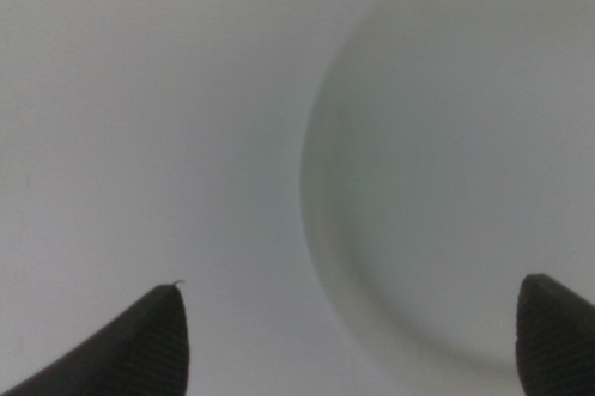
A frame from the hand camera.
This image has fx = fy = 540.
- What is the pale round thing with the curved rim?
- A plate or shallow bowl
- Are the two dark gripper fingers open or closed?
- They are open, with a wide gap between them.
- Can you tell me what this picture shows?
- A dim, blurry close-up of a pale round dish on a light surface, with two dark gripper fingertips at the bottom edge.
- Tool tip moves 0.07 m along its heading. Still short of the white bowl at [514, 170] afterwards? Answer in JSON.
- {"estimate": true}
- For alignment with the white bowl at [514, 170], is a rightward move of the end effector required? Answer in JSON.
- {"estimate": true}
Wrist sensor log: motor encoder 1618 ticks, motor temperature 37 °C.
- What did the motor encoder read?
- 1618 ticks
